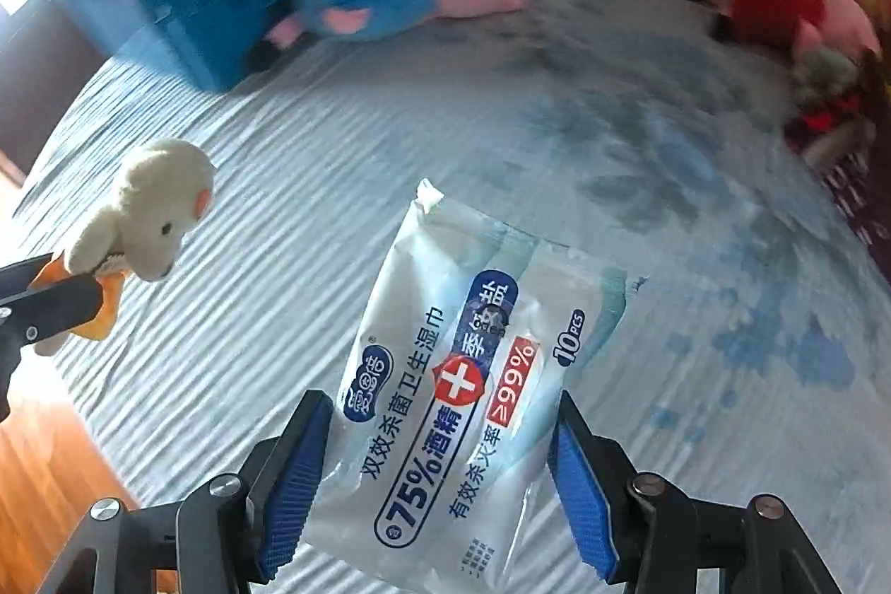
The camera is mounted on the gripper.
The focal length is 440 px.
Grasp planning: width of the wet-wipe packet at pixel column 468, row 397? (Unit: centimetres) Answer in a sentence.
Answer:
For the wet-wipe packet at pixel column 468, row 397, the width is 5.5 cm.
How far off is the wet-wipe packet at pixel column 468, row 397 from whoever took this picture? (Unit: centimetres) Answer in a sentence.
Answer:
Measured from the camera, the wet-wipe packet at pixel column 468, row 397 is 10.5 cm away.
